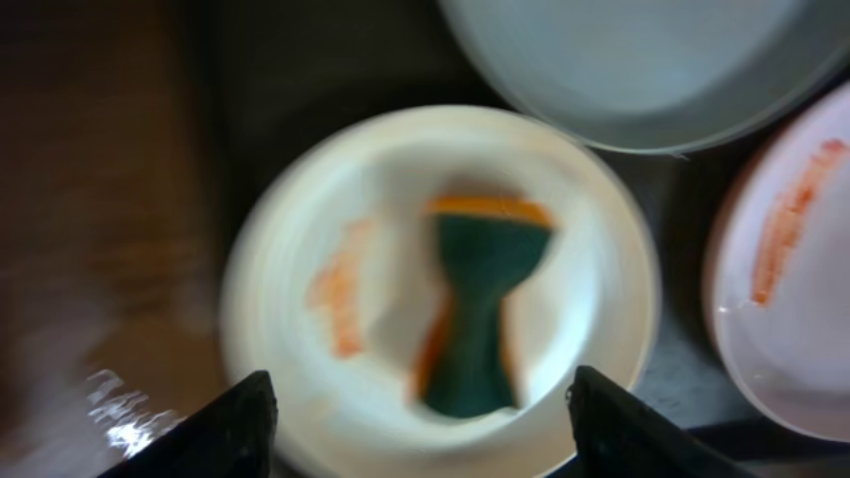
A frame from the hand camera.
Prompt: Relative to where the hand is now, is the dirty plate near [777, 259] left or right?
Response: right

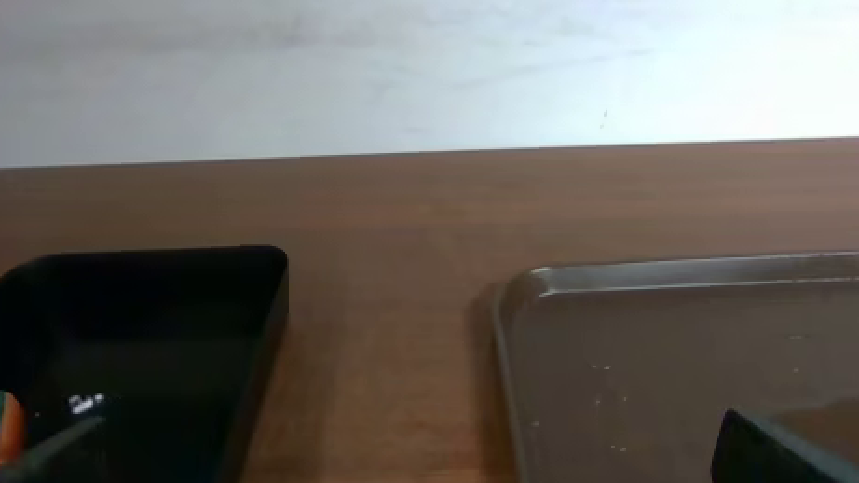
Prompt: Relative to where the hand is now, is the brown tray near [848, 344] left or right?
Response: right

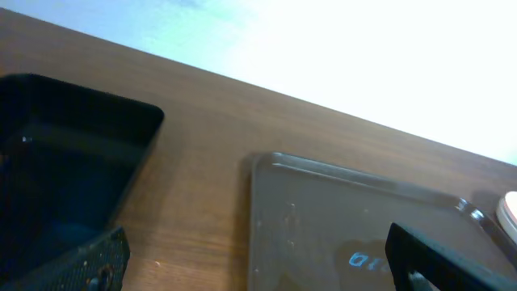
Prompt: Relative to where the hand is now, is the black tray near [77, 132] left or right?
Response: left

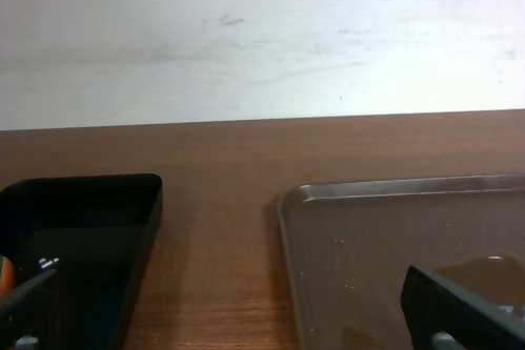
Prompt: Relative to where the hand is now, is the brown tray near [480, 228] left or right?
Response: right

